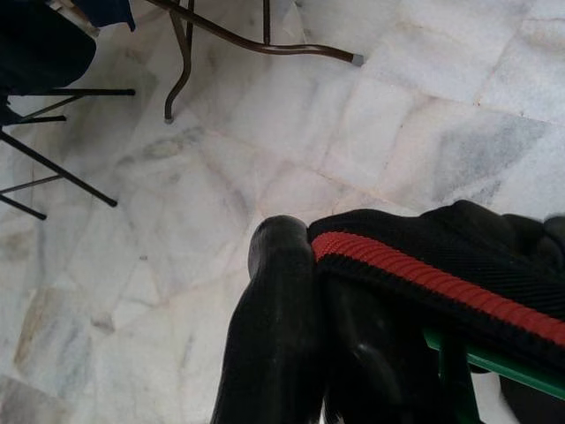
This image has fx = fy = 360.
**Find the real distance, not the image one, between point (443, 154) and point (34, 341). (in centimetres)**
about 137.2 cm

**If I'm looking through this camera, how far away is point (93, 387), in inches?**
about 40.0 in

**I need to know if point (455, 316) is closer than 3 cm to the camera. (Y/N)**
N

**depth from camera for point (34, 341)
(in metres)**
about 1.190 m

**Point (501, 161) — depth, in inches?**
about 26.5 in

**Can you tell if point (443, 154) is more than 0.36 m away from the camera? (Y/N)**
Y

